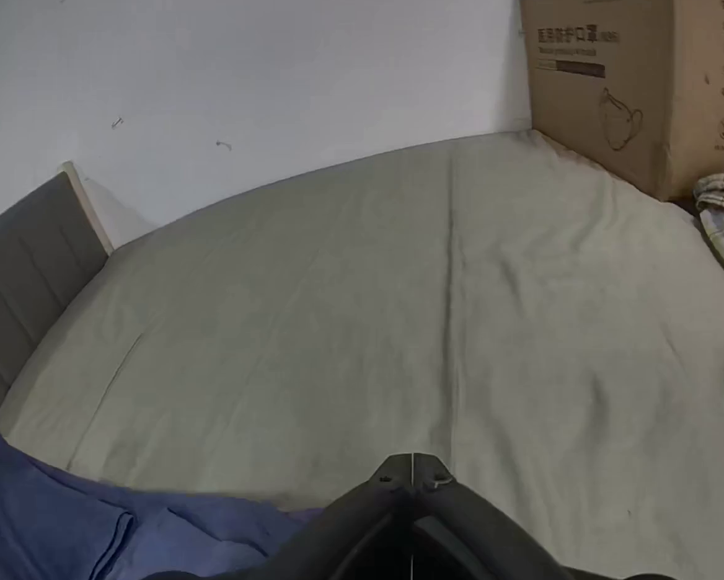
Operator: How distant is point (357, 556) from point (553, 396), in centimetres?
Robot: 24.6 centimetres
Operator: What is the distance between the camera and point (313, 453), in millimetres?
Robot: 273 millimetres
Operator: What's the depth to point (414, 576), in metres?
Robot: 0.073 metres
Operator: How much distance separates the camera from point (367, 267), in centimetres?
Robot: 47.7 centimetres
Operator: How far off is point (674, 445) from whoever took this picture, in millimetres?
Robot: 173 millimetres
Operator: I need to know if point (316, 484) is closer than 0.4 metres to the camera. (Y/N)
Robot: Y
